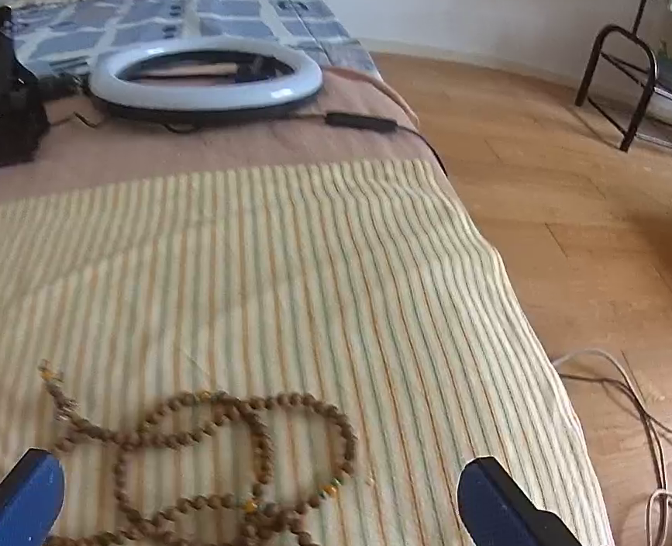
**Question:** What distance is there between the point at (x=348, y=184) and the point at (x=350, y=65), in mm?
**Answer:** 319 mm

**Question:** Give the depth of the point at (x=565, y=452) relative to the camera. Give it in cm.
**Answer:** 23.8 cm

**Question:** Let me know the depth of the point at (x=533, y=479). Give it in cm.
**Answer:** 22.0 cm

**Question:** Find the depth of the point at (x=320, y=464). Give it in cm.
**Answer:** 21.1 cm

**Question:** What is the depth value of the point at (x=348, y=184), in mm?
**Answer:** 367 mm

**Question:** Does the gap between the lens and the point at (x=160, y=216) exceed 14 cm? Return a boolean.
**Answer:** true

